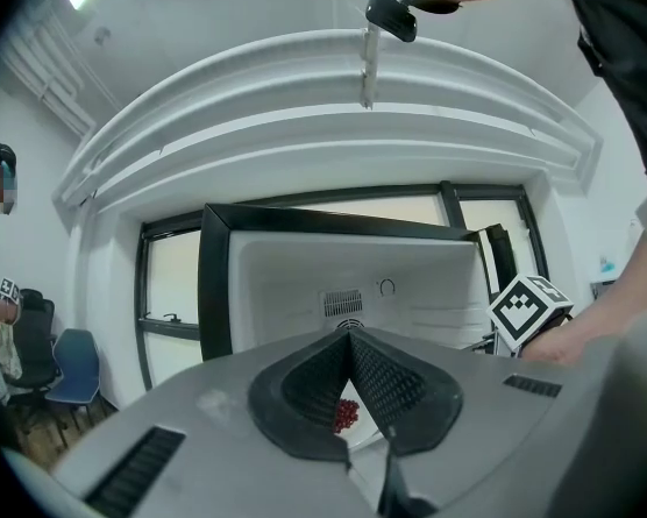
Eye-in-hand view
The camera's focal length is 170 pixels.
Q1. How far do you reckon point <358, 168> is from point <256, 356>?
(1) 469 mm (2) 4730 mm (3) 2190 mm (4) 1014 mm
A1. 4

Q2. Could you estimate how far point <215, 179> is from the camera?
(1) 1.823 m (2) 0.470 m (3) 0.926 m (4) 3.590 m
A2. 3

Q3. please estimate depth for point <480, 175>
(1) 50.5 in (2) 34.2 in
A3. 2

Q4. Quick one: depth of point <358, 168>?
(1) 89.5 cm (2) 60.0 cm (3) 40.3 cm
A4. 1

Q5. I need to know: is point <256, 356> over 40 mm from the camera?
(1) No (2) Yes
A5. 2

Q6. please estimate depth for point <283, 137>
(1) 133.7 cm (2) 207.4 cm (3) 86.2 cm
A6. 3

